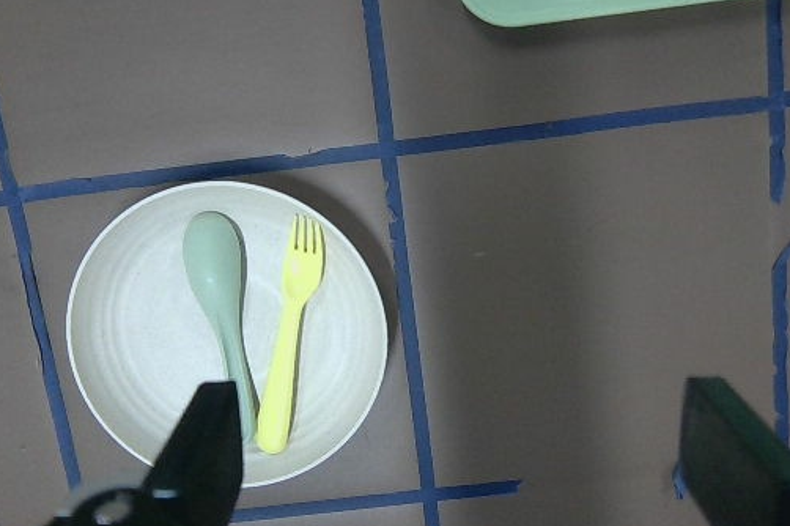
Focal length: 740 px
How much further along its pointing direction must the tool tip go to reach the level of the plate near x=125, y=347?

I'd say 0.293m.

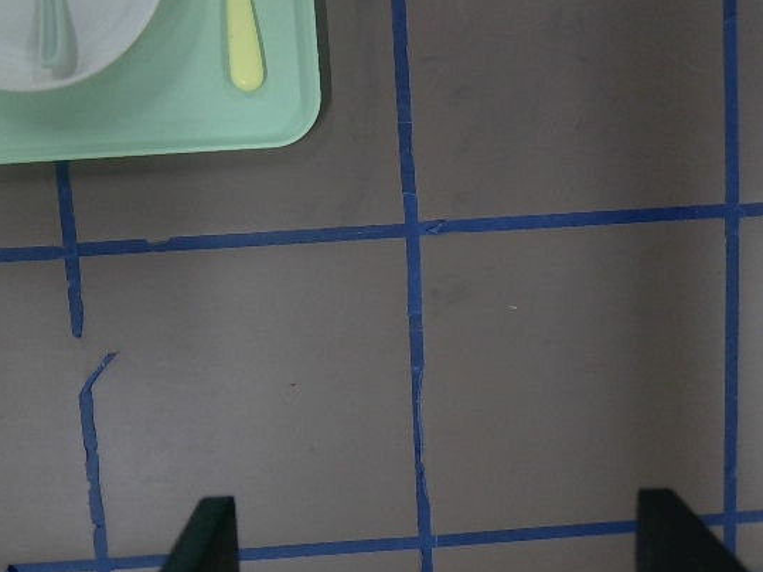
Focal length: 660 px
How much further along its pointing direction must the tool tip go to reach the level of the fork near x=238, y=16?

I'd say 0.312m.

